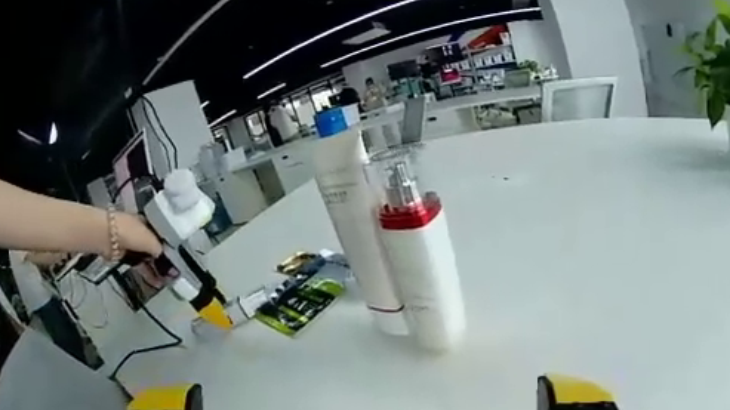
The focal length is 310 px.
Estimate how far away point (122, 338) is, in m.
0.464
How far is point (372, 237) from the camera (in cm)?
23.8
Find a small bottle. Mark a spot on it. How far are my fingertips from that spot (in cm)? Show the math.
Where the fingertips would meet: at (394, 374), depth: about 12.8 cm
Small bottle: at (419, 247), depth: about 20.4 cm
Forward = object depth - fingertip depth = 20.4 - 12.8 = 7.6 cm
Right of the fingertips: about 2.2 cm
Down from the fingertips: about -5.5 cm
Total distance = sqrt(forward^2 + right^2 + down^2) = sqrt(7.6^2 + 2.2^2 + (-5.5)^2) = 9.6 cm
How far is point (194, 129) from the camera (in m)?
4.047
